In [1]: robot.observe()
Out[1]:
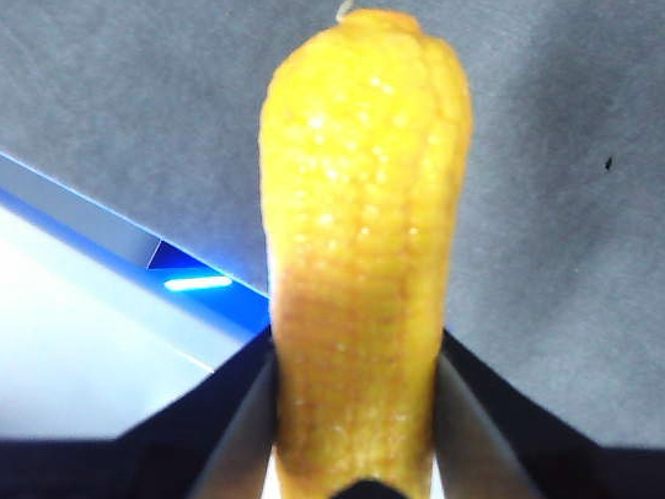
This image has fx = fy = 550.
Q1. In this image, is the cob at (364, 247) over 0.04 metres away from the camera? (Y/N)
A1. Y

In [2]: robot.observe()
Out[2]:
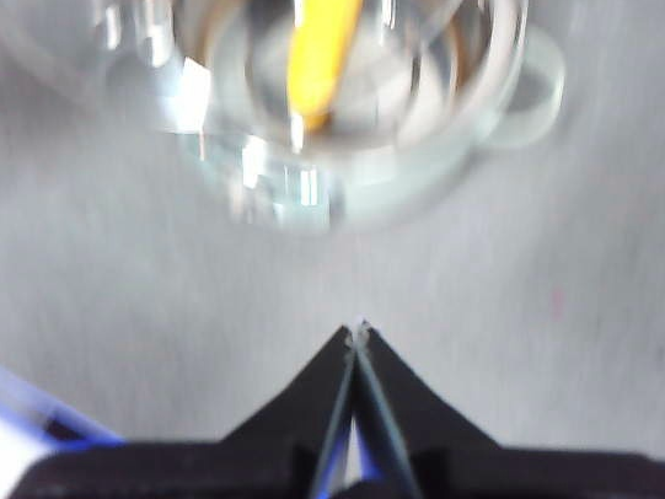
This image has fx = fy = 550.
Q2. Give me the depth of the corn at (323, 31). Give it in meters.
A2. 0.389 metres

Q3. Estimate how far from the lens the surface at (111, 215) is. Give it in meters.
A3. 0.447 metres

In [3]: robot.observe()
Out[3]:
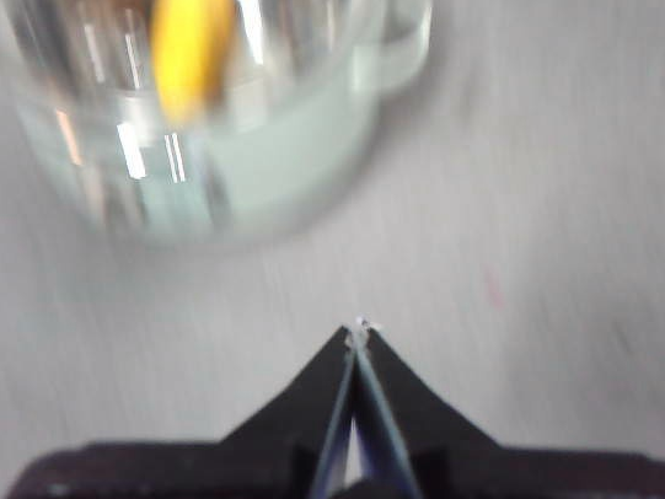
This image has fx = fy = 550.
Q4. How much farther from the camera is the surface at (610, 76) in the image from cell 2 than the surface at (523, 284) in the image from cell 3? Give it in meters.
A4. 0.075 metres

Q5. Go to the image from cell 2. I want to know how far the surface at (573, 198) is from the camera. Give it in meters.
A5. 0.448 metres

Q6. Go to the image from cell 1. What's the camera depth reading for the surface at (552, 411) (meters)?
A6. 0.263 metres

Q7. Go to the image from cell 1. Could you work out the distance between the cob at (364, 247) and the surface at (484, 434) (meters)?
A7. 0.037 metres

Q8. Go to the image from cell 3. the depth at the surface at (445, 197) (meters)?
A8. 0.421 metres

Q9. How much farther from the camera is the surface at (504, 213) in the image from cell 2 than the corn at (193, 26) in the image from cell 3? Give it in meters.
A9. 0.065 metres

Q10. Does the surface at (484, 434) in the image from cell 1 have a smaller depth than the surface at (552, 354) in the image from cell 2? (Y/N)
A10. Y

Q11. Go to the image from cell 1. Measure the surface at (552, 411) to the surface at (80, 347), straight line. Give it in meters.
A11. 0.248 metres

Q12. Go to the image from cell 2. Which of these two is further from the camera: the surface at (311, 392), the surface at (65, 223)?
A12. the surface at (65, 223)

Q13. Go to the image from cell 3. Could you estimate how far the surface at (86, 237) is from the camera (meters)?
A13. 0.412 metres

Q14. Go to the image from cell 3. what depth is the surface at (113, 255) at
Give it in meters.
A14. 0.406 metres

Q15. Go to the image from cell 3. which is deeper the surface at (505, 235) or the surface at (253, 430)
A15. the surface at (505, 235)

